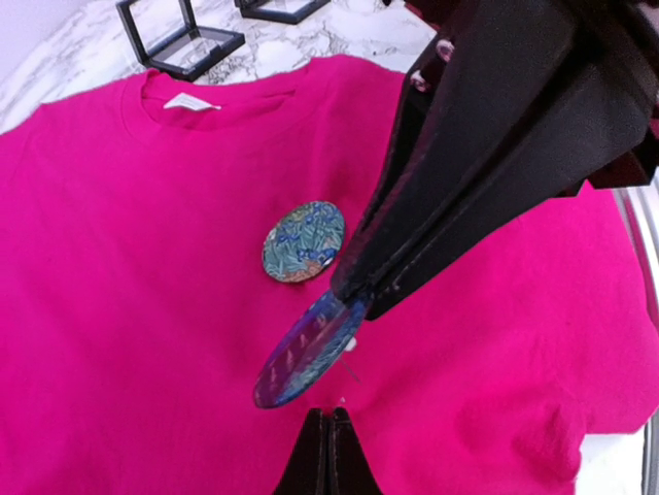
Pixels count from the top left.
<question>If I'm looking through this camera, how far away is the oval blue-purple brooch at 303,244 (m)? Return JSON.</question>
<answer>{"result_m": 0.166}</answer>
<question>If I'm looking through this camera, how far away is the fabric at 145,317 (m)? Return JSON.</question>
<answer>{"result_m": 0.156}</answer>
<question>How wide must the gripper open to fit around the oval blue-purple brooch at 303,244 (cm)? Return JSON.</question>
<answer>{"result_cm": 4.5}</answer>
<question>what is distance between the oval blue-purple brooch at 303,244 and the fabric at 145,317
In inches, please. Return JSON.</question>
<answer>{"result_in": 3.4}</answer>
